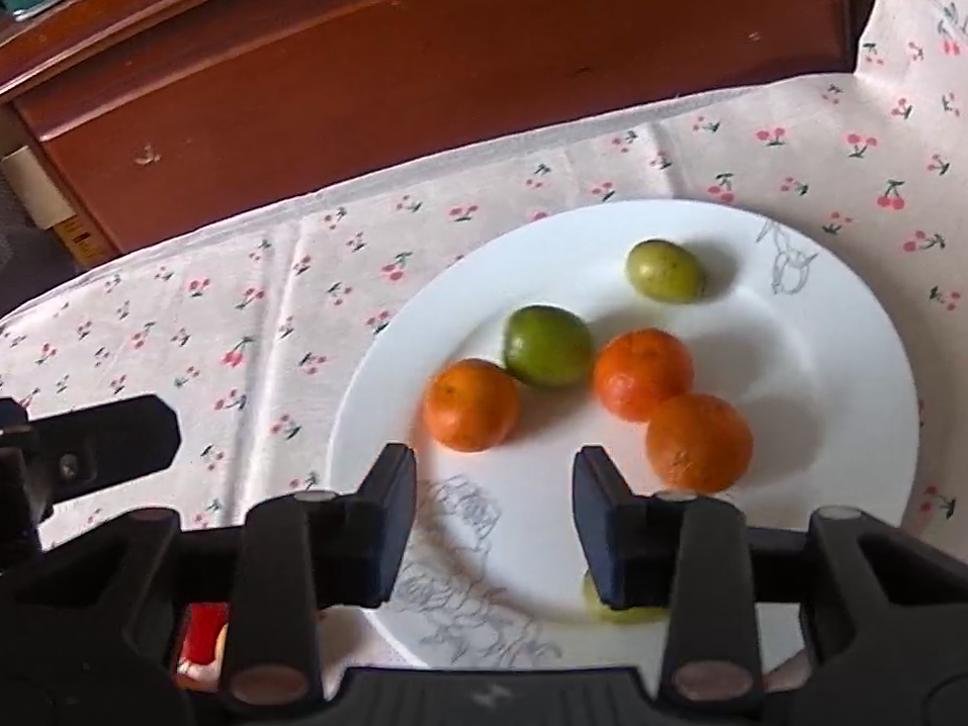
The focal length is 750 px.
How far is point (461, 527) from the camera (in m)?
0.245
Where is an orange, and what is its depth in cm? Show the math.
Position in the image: (642, 370)
Edges: (600, 401), (681, 342)
Apparent size = √((681 − 600)² + (401 − 342)²) = 100 px
Actual size ≈ 3.3 cm
Depth = focal length × actual size ÷ apparent size = 750 × 3.3 ÷ 100 = 24.8 cm
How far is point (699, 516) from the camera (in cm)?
8.9
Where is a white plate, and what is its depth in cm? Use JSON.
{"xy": [794, 338], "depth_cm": 25.2}
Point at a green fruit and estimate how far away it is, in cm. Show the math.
Position in the image: (547, 342)
Edges: (503, 346), (594, 346)
Apparent size = 594 − 503 = 91 px
Actual size ≈ 3.2 cm
Depth = focal length × actual size ÷ apparent size = 750 × 3.2 ÷ 91 = 26.4 cm
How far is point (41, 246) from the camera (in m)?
0.569
